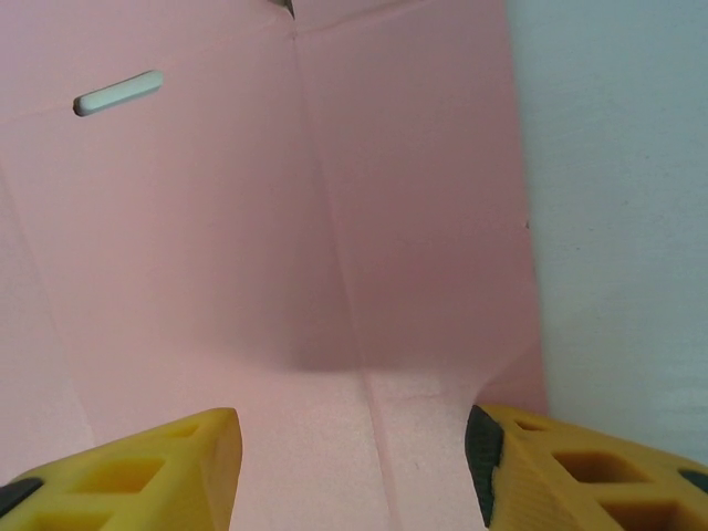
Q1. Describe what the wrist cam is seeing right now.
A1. A flat, creased sheet that looks like pink card or an unfolded box lies on a pale surface, with a rounded slot cut near its upper left. Two gripper fingers come in from the bottom corners, and a soft shadow falls across the middle of the sheet.

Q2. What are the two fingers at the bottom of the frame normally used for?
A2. They close together to grasp and hold objects.

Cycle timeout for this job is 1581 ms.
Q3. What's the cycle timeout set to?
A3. 1581 ms

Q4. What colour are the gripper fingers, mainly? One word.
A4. Yellow

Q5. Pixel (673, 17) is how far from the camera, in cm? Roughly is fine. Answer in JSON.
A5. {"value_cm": 6}

